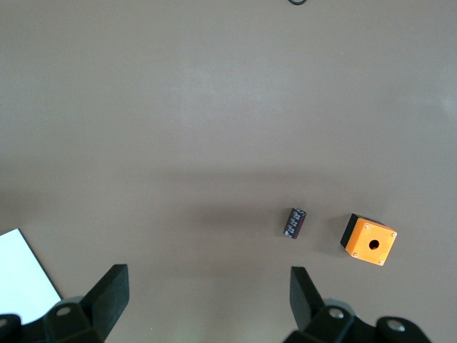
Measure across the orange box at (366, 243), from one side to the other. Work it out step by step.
True size ≈ 8.2 cm
Edges: (360, 259), (375, 222)
Size in pixels = √((375 - 360)² + (259 - 222)²) = 40 px
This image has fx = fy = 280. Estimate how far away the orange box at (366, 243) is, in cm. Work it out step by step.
Distance = focal length × true size / size in pixels = 280 × 8.2 / 40 = 57.4 cm
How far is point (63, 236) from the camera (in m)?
0.633
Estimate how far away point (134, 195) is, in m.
0.612
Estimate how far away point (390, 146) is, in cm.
58.5
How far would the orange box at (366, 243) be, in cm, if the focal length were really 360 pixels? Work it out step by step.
Distance = focal length × true size / size in pixels = 360 × 8.2 / 40 = 73.8 cm
